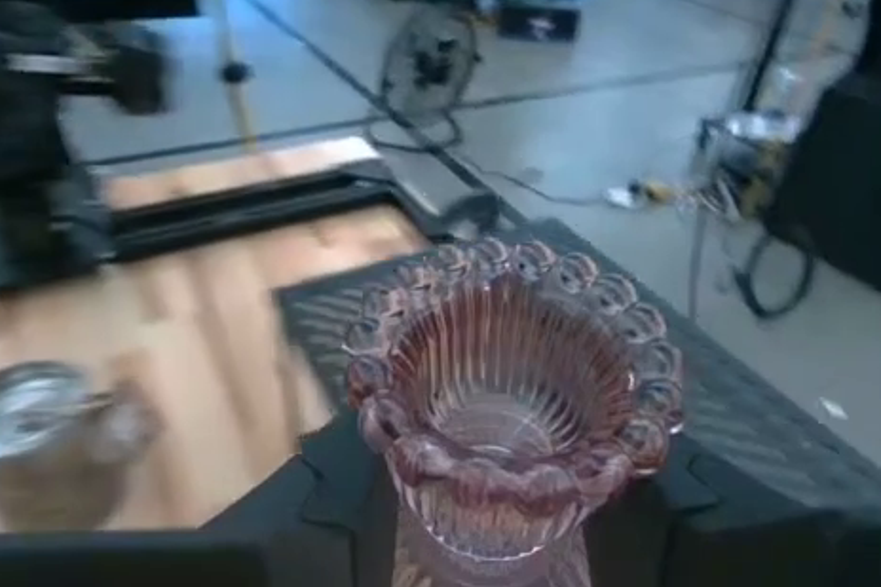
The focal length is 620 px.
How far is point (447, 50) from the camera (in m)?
2.706
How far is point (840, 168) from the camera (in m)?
2.095
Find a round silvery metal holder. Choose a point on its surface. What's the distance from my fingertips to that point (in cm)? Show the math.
Where the fingertips would meet: pixel (478, 402), depth ≈ 10.9 cm
Round silvery metal holder: pixel (46, 437), depth ≈ 34.0 cm
Forward = object depth - fingertip depth = 34.0 - 10.9 = 23.1 cm
Right of the fingertips ≈ -21.7 cm
Down from the fingertips ≈ 5.9 cm
Distance = √(forward² + right² + down²) = √(23.1² + (-21.7)² + 5.9²) = 32.2 cm
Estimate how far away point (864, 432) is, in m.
1.616
